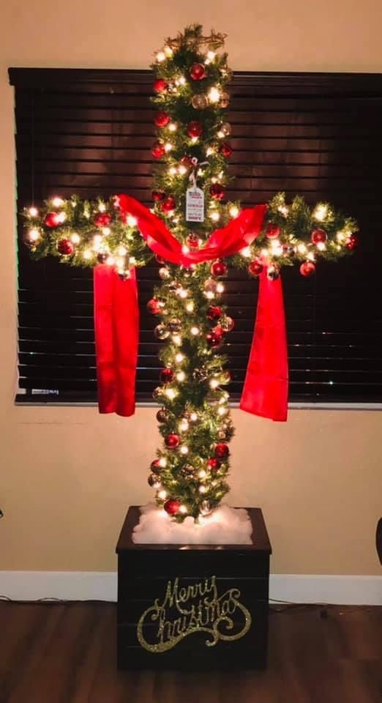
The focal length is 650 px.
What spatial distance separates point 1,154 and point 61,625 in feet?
6.62

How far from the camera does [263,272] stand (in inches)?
94.5

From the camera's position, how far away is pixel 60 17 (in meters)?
2.75

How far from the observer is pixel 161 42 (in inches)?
109

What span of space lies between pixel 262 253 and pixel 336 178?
2.42ft

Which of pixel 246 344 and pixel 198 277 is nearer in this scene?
pixel 198 277

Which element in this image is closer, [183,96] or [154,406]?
[183,96]

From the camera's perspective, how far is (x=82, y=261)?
235cm

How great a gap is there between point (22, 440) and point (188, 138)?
151 centimetres

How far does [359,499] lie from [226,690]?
1.04 m

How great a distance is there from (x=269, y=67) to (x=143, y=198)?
0.77m

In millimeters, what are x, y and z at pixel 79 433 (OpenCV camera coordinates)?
(-500, 366, 2914)

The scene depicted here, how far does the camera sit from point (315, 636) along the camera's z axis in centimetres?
267

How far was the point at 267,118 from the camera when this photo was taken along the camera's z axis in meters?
2.80

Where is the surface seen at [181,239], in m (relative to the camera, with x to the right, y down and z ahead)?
(-0.03, -0.40, 2.34)

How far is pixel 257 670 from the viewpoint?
7.97 ft

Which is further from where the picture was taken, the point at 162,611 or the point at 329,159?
the point at 329,159

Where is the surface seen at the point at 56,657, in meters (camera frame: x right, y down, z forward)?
(-0.52, 1.18, 2.50)

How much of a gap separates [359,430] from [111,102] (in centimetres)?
180

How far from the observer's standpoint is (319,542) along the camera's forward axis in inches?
116

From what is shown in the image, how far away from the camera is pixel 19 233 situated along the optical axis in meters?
2.84
